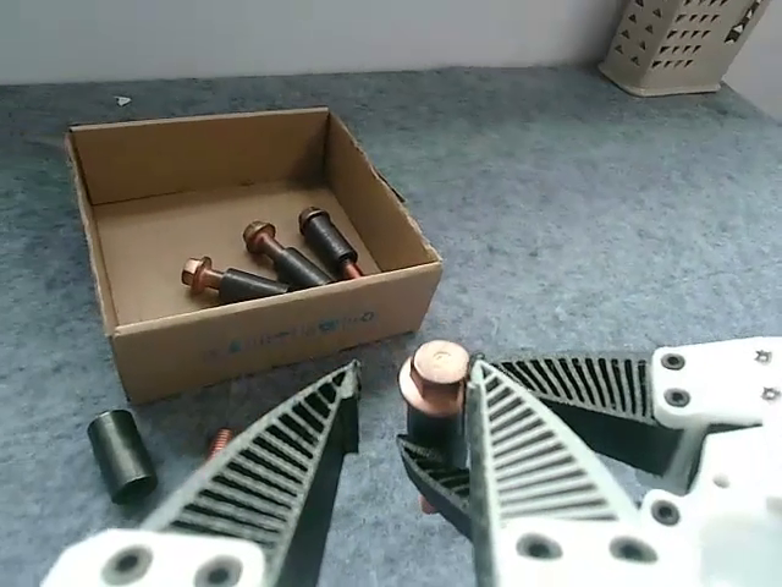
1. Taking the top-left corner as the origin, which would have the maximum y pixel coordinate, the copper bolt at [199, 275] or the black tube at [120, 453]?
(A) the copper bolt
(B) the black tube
(B) the black tube
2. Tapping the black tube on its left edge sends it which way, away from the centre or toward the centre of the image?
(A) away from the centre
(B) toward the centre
(B) toward the centre
